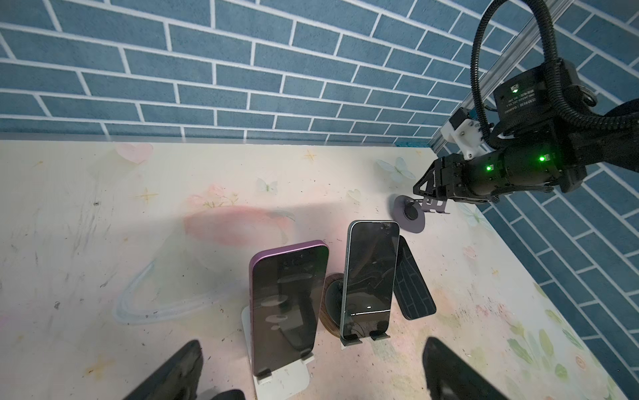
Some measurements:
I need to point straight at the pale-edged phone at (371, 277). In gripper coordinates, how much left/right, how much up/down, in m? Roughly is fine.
Right: 0.07 m, then down: 0.11 m
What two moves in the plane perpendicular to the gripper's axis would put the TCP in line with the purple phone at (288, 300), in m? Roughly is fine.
Left: 0.02 m, then down: 0.07 m
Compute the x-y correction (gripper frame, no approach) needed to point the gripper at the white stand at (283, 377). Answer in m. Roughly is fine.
Left: 0.03 m, then down: 0.20 m
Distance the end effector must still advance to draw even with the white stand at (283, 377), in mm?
99 mm
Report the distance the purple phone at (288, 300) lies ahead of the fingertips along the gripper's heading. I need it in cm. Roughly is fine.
9 cm
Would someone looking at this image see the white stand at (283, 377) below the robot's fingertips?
Yes
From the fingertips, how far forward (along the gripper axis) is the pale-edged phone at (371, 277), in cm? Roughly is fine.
15 cm
